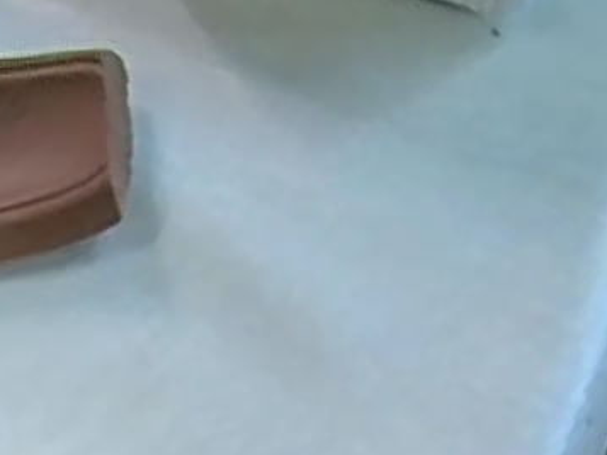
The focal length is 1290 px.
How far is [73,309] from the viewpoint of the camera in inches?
17.58

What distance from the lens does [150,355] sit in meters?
0.437

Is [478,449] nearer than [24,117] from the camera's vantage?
Yes

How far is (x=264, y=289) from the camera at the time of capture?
450 millimetres

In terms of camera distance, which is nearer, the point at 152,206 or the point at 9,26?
the point at 152,206

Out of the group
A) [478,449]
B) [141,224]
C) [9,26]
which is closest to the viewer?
[478,449]

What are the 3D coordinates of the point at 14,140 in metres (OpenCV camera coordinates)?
(-0.103, -0.031, 0.462)

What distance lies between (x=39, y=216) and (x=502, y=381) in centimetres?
16.7

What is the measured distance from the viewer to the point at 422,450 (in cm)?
41.4

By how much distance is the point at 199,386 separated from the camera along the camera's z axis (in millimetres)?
431

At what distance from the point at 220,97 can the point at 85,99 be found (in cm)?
5.5

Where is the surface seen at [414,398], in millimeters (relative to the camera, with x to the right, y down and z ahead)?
(36, 56, 425)

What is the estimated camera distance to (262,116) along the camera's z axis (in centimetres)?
48.7

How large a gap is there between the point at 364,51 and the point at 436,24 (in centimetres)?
3.0

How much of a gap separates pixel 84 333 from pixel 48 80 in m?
0.097

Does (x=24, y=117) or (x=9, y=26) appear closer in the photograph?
(x=24, y=117)

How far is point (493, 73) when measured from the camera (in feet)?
1.603

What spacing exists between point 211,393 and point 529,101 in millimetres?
161

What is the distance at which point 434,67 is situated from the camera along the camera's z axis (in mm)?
496

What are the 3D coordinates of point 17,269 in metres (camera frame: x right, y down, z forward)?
(-0.100, 0.014, 0.454)

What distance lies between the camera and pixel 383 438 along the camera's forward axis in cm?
41.7

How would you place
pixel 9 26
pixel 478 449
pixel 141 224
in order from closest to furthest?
pixel 478 449 < pixel 141 224 < pixel 9 26

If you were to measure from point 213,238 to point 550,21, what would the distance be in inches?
6.30
